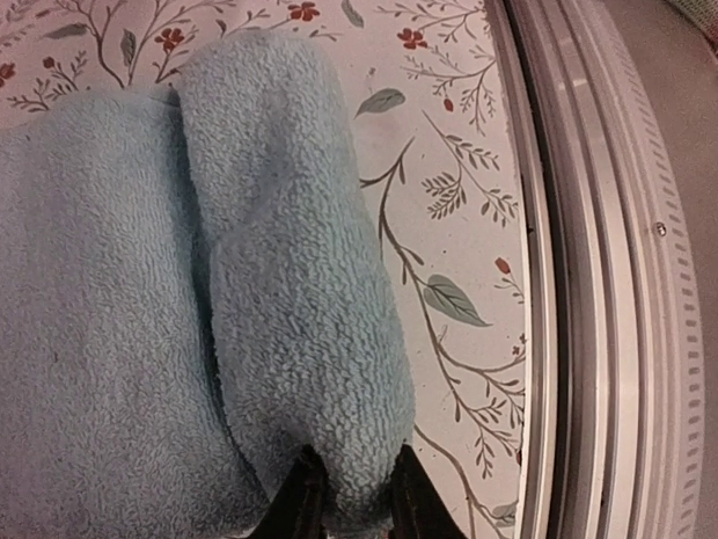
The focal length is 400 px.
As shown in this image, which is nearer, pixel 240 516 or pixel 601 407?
pixel 240 516

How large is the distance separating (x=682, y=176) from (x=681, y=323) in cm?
13.6

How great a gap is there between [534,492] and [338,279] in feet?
0.498

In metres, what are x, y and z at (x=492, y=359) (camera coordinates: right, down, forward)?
(0.056, 0.038, 0.157)

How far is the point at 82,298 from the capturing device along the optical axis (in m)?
0.103

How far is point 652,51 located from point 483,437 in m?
0.452

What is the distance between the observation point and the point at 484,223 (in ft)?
0.572

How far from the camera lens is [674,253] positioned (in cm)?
21.4

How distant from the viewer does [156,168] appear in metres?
0.119

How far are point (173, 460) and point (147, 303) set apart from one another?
0.047m

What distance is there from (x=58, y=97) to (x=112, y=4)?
70 mm

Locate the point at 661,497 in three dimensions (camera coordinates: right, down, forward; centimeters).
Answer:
(18.4, 14.0, 16.3)

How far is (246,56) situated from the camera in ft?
0.370

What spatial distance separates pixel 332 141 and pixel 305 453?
0.269ft

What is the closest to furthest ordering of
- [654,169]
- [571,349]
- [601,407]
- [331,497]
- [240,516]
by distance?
[331,497] < [240,516] < [601,407] < [571,349] < [654,169]

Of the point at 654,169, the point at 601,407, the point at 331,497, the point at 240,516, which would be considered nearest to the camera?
the point at 331,497

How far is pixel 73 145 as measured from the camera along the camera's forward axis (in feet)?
0.366

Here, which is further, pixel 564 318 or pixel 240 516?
pixel 564 318

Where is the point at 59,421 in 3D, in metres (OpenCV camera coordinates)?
(-0.092, 0.048, 0.092)

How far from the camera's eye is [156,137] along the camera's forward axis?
0.402ft

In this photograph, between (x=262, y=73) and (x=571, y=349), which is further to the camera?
(x=571, y=349)

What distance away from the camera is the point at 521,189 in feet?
0.624

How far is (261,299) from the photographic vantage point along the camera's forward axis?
0.094 metres
